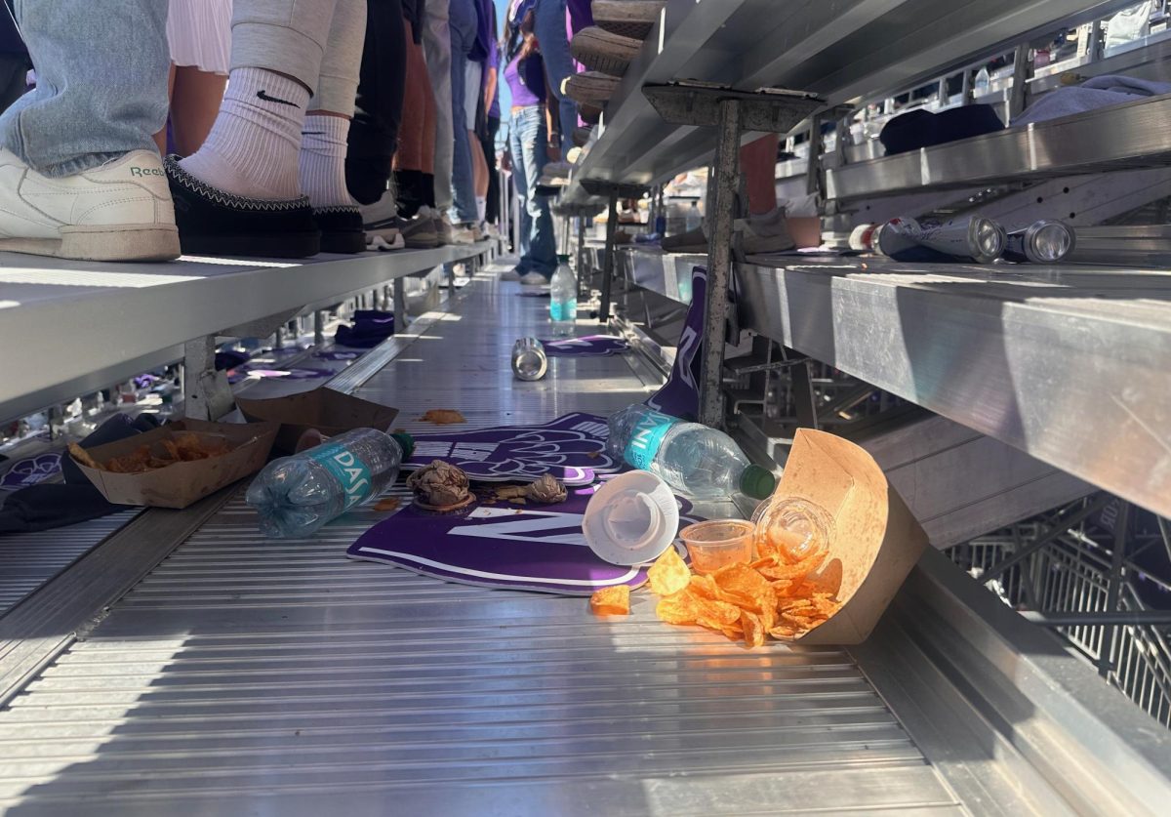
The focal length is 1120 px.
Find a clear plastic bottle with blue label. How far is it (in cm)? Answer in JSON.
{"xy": [326, 481], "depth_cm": 106.6}
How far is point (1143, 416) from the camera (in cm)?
55.9
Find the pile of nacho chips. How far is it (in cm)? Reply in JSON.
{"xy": [744, 595], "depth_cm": 88.7}
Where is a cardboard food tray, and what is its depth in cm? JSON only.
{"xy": [856, 530], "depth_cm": 88.8}
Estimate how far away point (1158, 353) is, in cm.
55.2
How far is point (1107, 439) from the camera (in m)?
0.578
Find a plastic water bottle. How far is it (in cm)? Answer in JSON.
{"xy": [685, 456], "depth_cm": 120.8}
